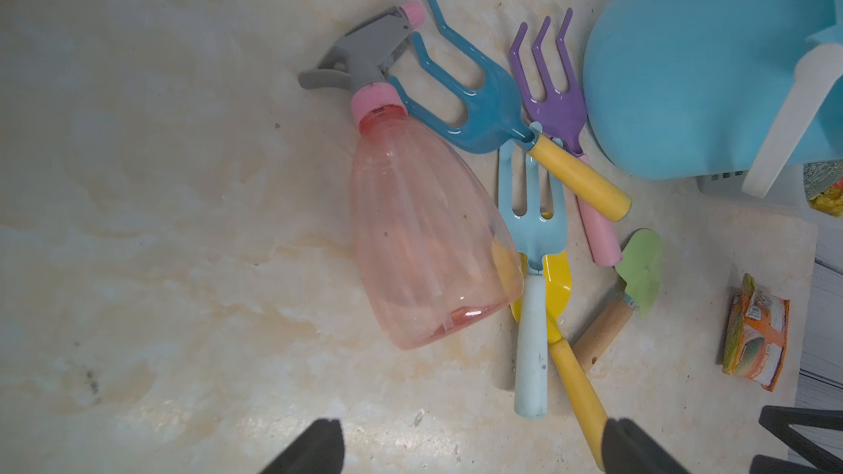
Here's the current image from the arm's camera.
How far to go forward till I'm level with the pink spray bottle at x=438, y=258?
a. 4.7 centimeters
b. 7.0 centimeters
b
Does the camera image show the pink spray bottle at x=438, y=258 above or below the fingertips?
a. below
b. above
b
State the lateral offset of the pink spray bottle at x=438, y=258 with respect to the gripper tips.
Left by 1.1 centimeters
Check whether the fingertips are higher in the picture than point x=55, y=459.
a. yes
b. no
a
